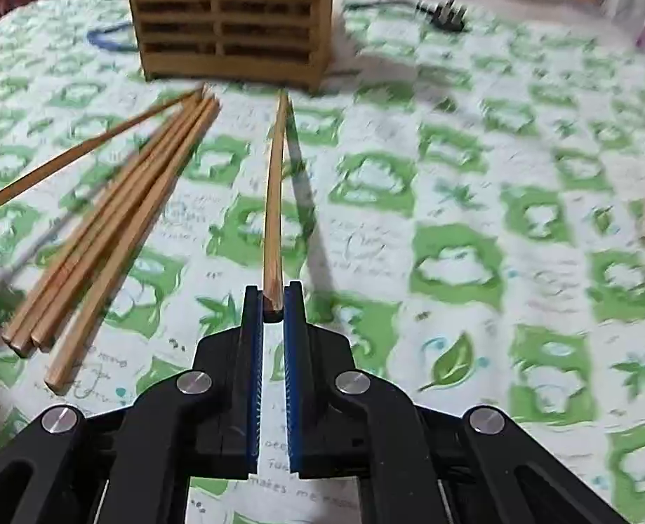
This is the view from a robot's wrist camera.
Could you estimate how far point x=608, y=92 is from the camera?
~12.7 in
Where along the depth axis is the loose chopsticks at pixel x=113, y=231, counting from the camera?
~7.6 in
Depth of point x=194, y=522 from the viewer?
~4.7 in
